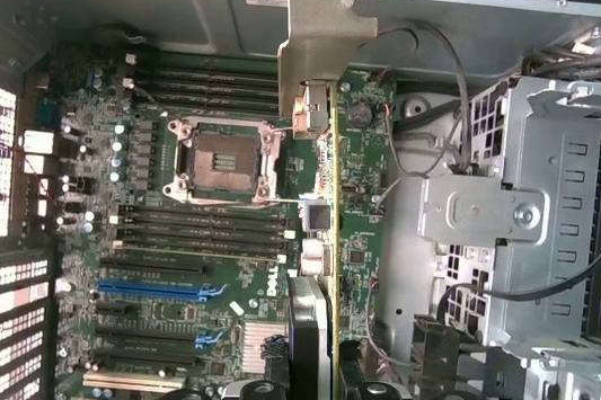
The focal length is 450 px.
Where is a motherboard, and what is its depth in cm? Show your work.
Position in the image: (192, 202)
Edge pixels: (55, 230), (380, 242)
Size in pixels = sqrt((380 - 55)**2 + (242 - 230)**2) = 325 px
Actual size ~ 28.6 cm
Distance from the camera = focal length * actual size / size in pixels = 450 * 28.6 / 325 = 39.6 cm
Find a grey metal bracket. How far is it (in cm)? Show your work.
Position in the image: (467, 211)
Edge pixels: (421, 207), (542, 216)
Size in pixels = sqrt((542 - 421)**2 + (216 - 207)**2) = 121 px
Actual size ~ 8.7 cm
Distance from the camera = focal length * actual size / size in pixels = 450 * 8.7 / 121 = 32.4 cm
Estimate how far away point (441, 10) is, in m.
0.268
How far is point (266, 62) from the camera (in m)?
0.384
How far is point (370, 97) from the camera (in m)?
0.388
